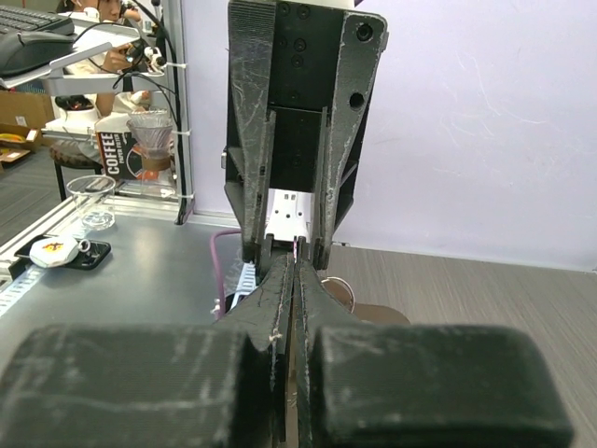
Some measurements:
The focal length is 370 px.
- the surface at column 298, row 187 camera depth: 22 cm.
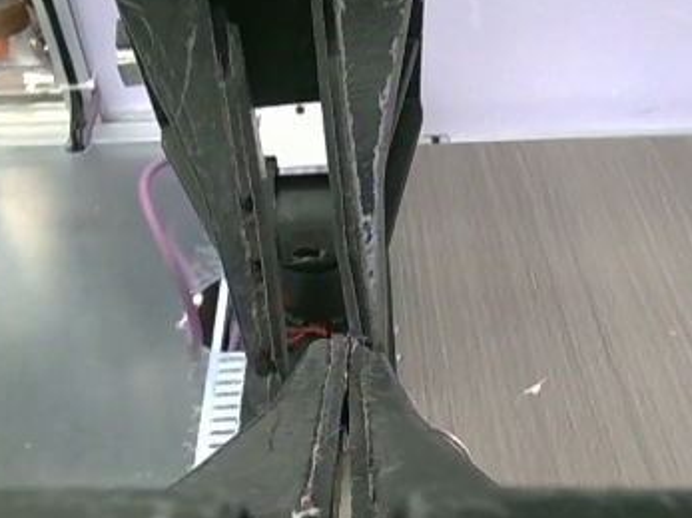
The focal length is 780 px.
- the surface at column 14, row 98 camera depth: 90 cm.
